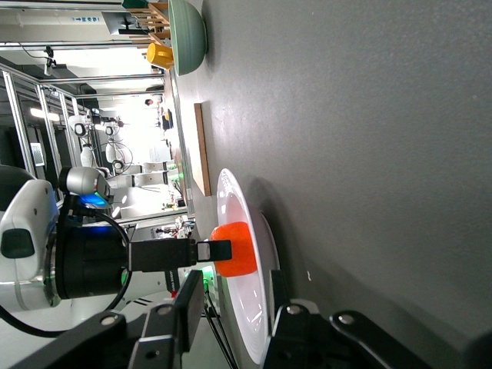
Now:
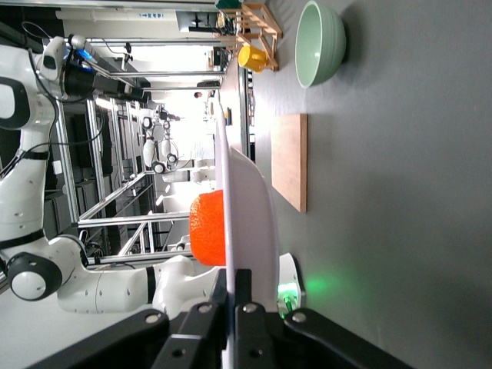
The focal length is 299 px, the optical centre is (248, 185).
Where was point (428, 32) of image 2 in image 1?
[232, 17]
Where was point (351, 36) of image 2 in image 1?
[207, 26]
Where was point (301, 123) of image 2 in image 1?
[196, 112]
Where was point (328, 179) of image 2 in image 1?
[215, 160]
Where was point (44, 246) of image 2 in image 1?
out of view
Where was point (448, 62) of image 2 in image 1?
[241, 40]
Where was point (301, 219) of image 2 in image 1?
[210, 203]
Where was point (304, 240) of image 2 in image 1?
[213, 223]
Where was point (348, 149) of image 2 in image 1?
[218, 129]
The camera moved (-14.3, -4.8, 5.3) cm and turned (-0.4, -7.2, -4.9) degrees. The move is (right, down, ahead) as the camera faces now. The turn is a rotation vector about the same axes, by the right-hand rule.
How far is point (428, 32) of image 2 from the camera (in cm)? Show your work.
In image 1: (232, 17)
Lens distortion: small
Corrected for the turn = (232, 17) rotated by (0.4, 7.2, 4.9) degrees = (284, 14)
Shift in x = 284 − 428 = -144 px
Pixels from centre = 284 − 248 = 36 px
Depth = (focal length × move right − pixels from centre × move ahead) / shift = (299 × (-14.3) − 36 × 5.3) / (-144) = (-4275.7 − 190.8) / (-144) = -4466.5 / (-144) = 31.0 cm
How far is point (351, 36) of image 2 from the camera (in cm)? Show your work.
In image 1: (207, 26)
Lens distortion: small
Corrected for the turn = (207, 26) rotated by (0.4, 7.2, 4.9) degrees = (258, 23)
Shift in x = 258 − 351 = -93 px
Pixels from centre = 258 − 248 = 10 px
Depth = (focal length × move right − pixels from centre × move ahead) / shift = (299 × (-14.3) − 10 × 5.3) / (-93) = (-4275.7 − 53) / (-93) = -4328.7 / (-93) = 46.5 cm
